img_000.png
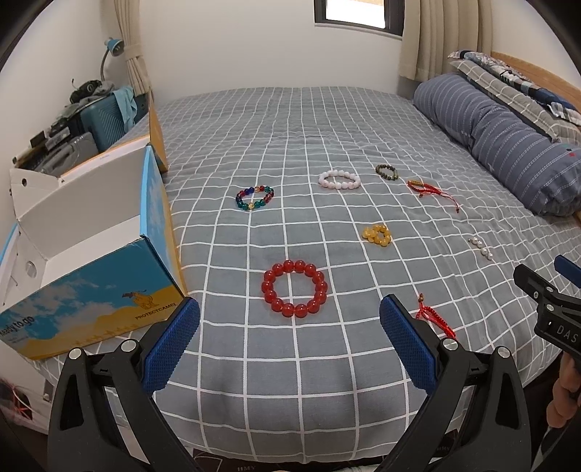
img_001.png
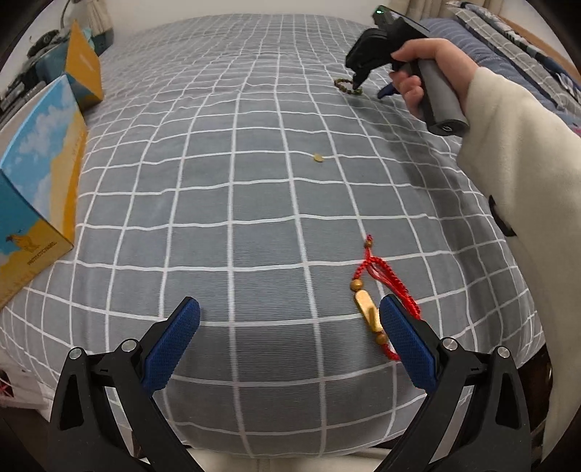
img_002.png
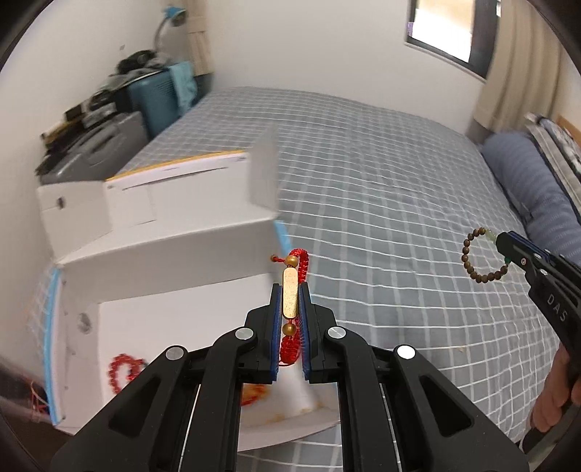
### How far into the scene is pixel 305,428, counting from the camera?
0.146 metres

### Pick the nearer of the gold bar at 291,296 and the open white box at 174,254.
the gold bar

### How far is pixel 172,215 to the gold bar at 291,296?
0.414 metres

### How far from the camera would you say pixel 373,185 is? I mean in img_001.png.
0.191 metres

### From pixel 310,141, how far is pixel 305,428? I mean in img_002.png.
0.748 metres

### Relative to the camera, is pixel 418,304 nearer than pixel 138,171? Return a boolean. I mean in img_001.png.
true

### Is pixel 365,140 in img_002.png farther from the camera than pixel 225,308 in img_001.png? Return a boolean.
true

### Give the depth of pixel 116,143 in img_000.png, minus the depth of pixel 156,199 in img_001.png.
0.566 metres

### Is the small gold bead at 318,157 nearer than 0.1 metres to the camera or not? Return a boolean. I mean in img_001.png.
false

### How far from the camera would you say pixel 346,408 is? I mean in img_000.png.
0.150 metres

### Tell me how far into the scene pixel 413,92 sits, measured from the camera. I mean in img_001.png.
0.153 metres

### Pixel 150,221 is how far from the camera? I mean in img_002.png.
0.420 metres

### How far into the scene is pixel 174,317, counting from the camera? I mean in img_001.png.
0.086 metres

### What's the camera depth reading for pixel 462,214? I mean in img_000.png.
0.333 metres

